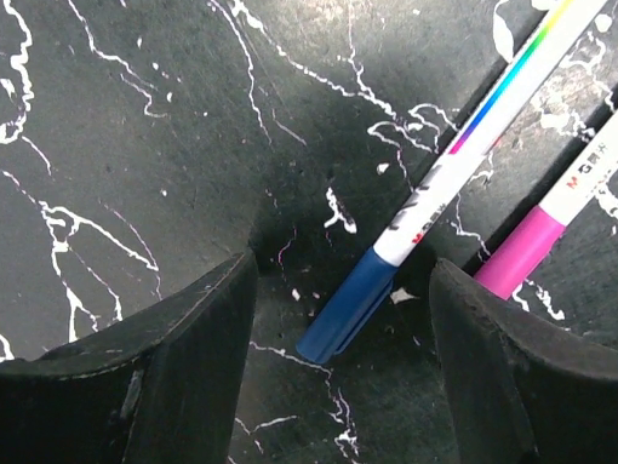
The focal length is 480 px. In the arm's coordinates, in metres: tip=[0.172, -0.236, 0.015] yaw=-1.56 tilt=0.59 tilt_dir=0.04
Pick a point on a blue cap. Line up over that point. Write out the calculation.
Blue cap: at (367, 286)
Going straight down, the gripper lands at: (340, 265)
Error right in the image ≈ 0.009 m
Error up in the image ≈ -0.003 m
Image right, in the arm's axes = (cos(yaw), sin(yaw)) = (cos(-1.56), sin(-1.56)) = (0.011, -1.000)
Image up, in the arm's axes = (-sin(yaw), cos(yaw)) = (1.000, 0.011)
Move = error right × image right + error up × image up = 0.009 × (0.011, -1.000) + (-0.003) × (1.000, 0.011) = (-0.003, -0.009) m
New position = tip + move = (0.172, -0.236) + (-0.003, -0.009) = (0.169, -0.245) m
Distance to move = √((-0.003)² + (-0.009)²) = 0.009 m
Lined up already (within 0.02 m)? 0.009 < 0.02, so yes
